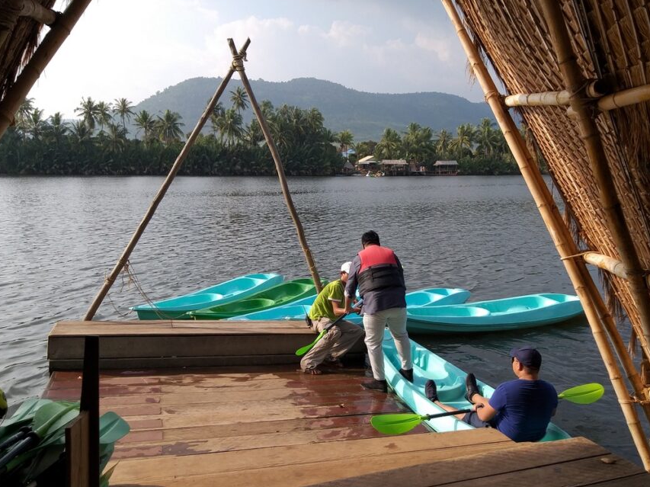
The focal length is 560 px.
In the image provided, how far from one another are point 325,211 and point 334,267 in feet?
67.4

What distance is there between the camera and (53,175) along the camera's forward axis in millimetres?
78697

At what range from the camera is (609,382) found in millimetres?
10422

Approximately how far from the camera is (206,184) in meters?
71.4

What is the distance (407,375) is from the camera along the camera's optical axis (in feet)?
21.9

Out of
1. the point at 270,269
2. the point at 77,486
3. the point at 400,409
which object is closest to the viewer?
the point at 77,486

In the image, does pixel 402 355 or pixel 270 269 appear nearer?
pixel 402 355

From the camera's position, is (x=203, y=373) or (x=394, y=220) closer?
(x=203, y=373)

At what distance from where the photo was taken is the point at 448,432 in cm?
422

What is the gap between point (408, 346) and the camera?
6712 mm

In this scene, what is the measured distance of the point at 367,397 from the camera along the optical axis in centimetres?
622

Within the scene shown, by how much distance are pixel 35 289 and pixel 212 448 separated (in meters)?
14.0

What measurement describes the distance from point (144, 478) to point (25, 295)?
14479 millimetres

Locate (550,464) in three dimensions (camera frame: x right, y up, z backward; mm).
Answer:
(1215, -1191, -2948)

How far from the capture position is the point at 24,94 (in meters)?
2.92

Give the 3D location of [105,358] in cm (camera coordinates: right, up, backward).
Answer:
(-258, -135, -656)

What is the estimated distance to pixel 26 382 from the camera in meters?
9.69

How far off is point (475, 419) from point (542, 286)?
1442 cm

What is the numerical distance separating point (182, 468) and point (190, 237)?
81.2 ft

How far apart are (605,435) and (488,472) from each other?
6611 mm

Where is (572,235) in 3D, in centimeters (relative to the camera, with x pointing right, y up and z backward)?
(206, 6, -458)

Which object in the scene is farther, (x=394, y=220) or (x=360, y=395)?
(x=394, y=220)

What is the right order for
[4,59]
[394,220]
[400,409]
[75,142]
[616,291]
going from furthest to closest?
[75,142], [394,220], [400,409], [616,291], [4,59]
